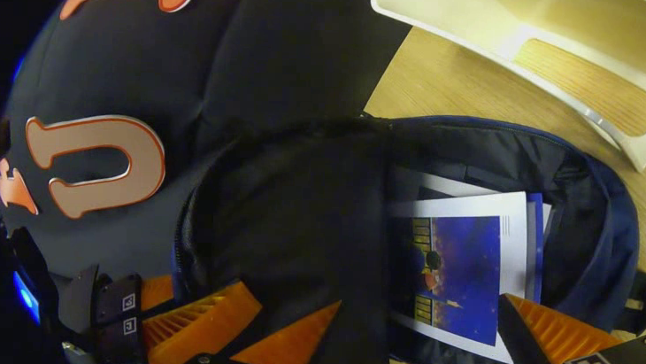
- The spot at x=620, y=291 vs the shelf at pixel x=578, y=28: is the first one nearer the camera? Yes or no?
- Yes
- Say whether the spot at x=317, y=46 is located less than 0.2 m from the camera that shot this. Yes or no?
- No
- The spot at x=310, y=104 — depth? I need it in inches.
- 19.8 in
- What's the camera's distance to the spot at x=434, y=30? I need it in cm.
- 15.0 cm
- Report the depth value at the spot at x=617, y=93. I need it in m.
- 0.128 m
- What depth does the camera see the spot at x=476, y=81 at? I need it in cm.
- 29.7 cm
